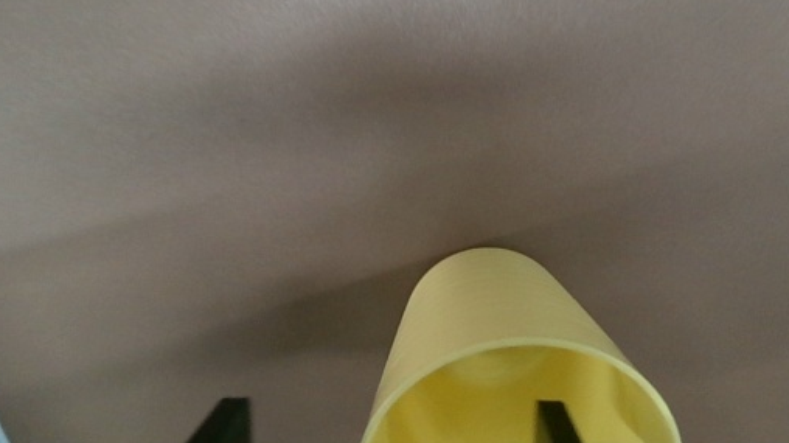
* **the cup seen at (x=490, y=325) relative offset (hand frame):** Right: 2.4 centimetres; up: 3.4 centimetres; back: 2.3 centimetres.
